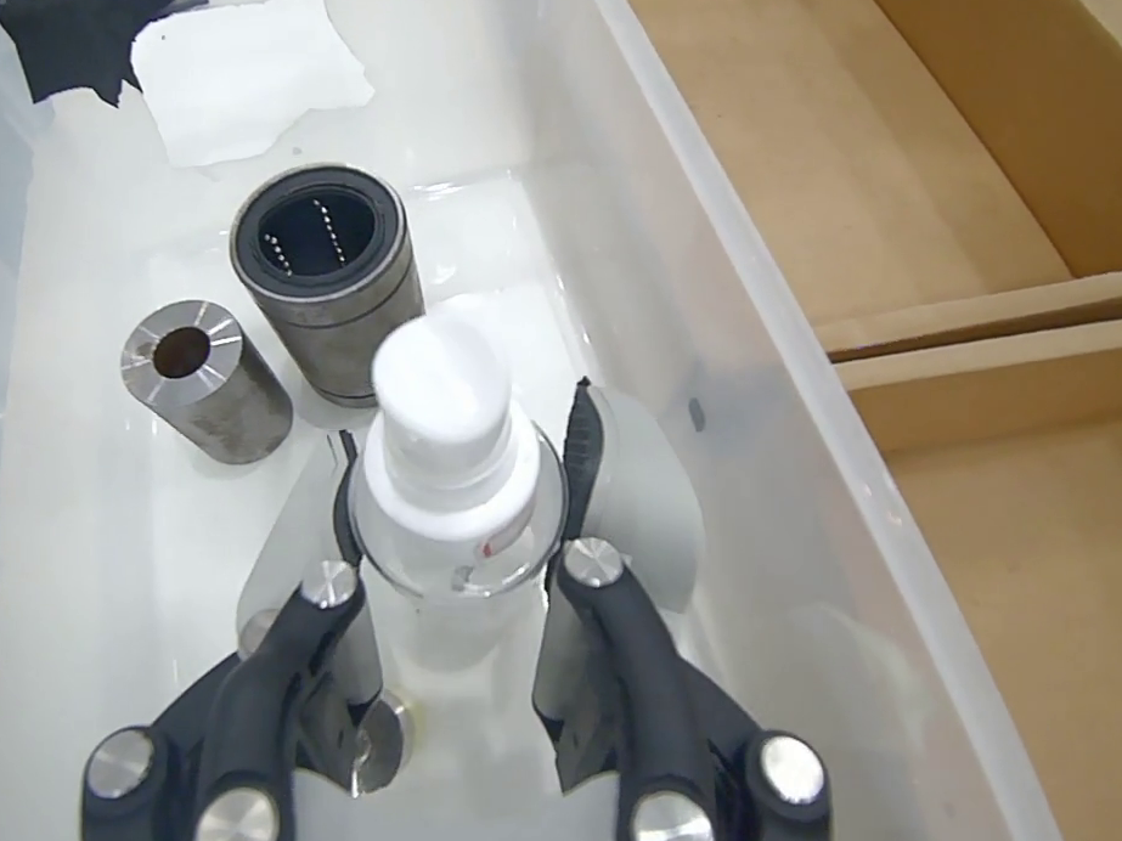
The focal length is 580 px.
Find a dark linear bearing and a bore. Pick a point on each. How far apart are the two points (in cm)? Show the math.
Dark linear bearing: pixel (328, 277), depth ~ 15.6 cm
Bore: pixel (203, 382), depth ~ 16.9 cm
Offset across the image ~ 4.8 cm
Depth offset = 16.9 - 15.6 = 1.3 cm
Straight-line distance = sqrt(offset across the image**2 + depth offset**2) = sqrt(4.8**2 + 1.3**2) = 5.0 cm
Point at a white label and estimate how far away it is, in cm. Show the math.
Pixel: (244, 80)
Opposite edges: (151, 112), (338, 32)
Span in pixels = sqrt((338 - 151)**2 + (112 - 32)**2) = 203 px
Actual span ~ 7.0 cm
Distance from the camera = focal length * actual span / span in pixels = 580 * 7.0 / 203 = 20.0 cm
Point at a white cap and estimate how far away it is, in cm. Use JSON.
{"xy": [441, 376], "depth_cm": 7.6}
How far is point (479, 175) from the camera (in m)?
0.255
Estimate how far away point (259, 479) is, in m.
0.212
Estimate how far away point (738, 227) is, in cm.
12.6
